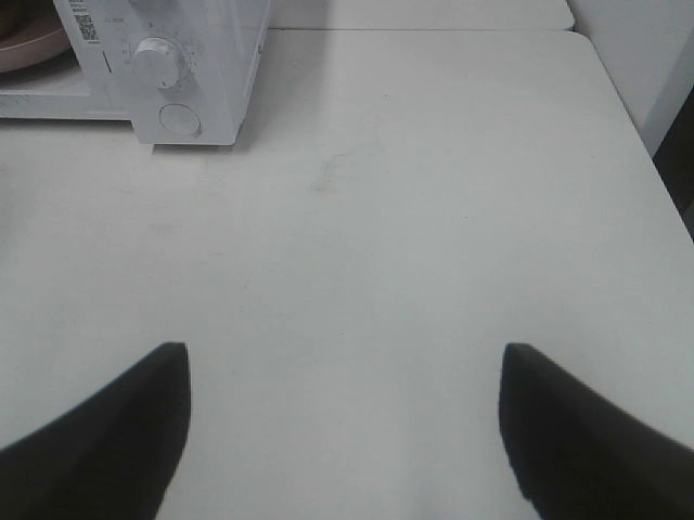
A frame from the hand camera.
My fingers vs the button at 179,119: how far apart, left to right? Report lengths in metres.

0.144 m left

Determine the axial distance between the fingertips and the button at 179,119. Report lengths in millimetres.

Roughly 403 mm

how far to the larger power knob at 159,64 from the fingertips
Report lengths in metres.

Roughly 0.386 m

